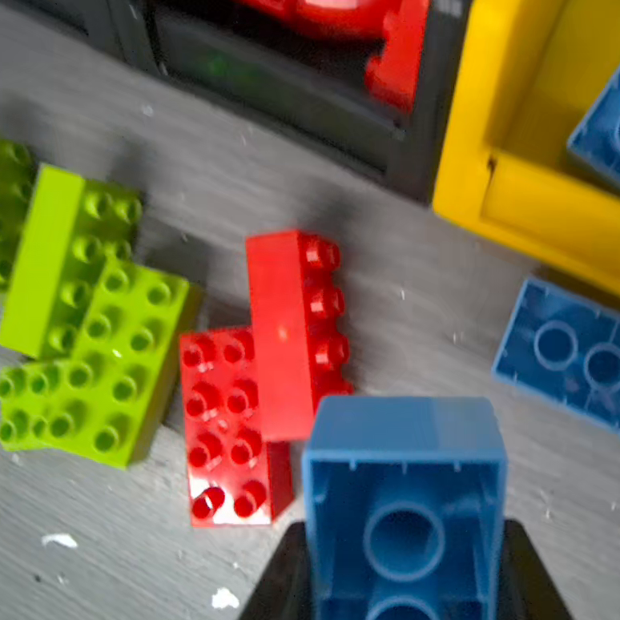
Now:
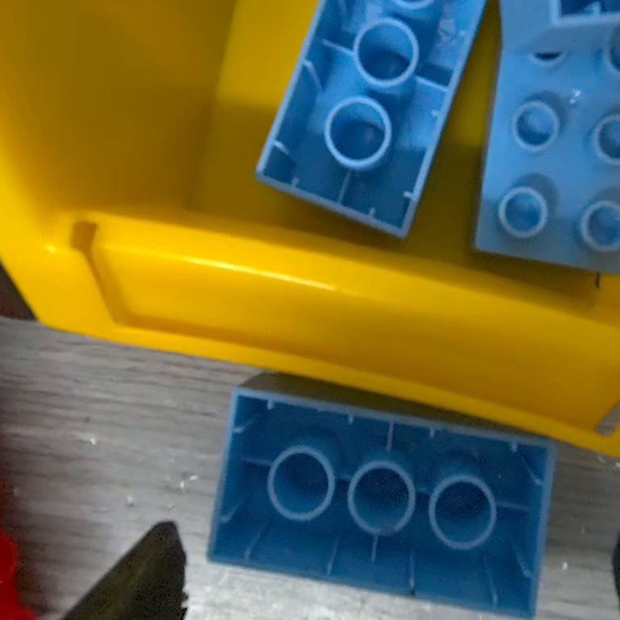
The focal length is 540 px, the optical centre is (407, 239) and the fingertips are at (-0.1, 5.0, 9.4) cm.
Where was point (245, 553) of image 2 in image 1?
[513, 379]
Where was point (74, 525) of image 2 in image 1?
[380, 343]
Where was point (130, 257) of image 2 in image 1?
[510, 183]
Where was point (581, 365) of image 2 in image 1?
out of view
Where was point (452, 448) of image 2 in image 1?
out of view
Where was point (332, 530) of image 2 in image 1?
[566, 383]
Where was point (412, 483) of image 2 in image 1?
out of view
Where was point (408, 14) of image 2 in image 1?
out of view
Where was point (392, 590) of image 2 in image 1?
[603, 425]
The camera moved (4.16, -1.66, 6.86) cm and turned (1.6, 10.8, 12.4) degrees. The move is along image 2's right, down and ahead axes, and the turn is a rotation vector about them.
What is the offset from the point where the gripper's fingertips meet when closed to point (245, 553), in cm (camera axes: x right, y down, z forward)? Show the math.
Match in image 1: (513, 379)
Lens distortion: small
With the camera's turn undone = (513, 379) rotated by (-1.6, -10.8, -12.4) degrees = (440, 377)
Parallax in x = 440 − 245 = 195 px
Pixels from centre = 440 − 407 = 33 px
Depth = (focal length × move right − pixels from centre × move ahead) / parallax = (540 × 4.16 − 33 × 6.86) / 195 = (2246.4 − 226.38) / 195 = 2020.02 / 195 = 10.4 cm
Right of the camera ≈ -3.1 cm
Down from the camera ≈ 5.6 cm
From the fingertips = (right, down, depth) − fingertips = (-3.1, 5.6, 10.4) − (-0.1, 5.0, 9.4) = (-3.0, 0.6, 1.0) cm
Between the fingers? maybe
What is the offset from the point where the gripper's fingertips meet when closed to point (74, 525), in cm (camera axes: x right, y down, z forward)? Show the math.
Match in image 1: (380, 343)
Lens distortion: small
With the camera's turn undone = (380, 343) rotated by (-1.6, -10.8, -12.4) degrees = (302, 376)
Parallax in x = 302 − 74 = 228 px
Pixels from centre = 302 − 407 = -105 px
Depth = (focal length × move right − pixels from centre × move ahead) / parallax = (540 × 4.16 − (-105) × 6.86) / 228 = (2246.4 − (-720.3)) / 228 = 2966.7 / 228 = 13.0 cm
Right of the camera ≈ -8.0 cm
Down from the camera ≈ 6.4 cm
From the fingertips = (right, down, depth) − fingertips = (-8.0, 6.4, 13.0) − (-0.1, 5.0, 9.4) = (-7.9, 1.4, 3.6) cm
Between the fingers? no
